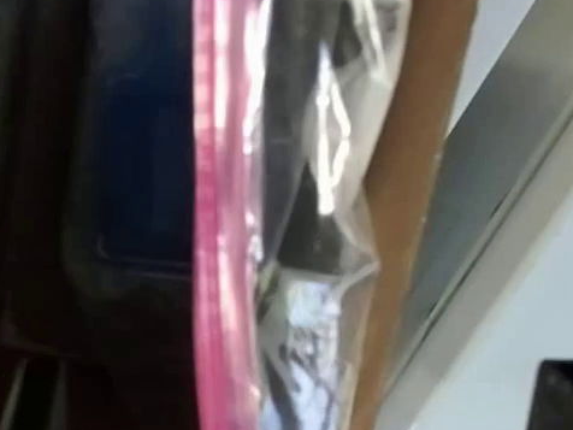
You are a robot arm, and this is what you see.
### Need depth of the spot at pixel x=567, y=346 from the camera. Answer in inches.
18.3 inches

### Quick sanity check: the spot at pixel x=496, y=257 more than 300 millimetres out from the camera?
yep

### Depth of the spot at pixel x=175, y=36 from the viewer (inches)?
13.3 inches

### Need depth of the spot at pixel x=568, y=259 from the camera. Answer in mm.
451 millimetres

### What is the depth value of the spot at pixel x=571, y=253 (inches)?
17.8 inches

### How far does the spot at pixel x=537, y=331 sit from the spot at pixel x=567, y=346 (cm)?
1.8 centimetres

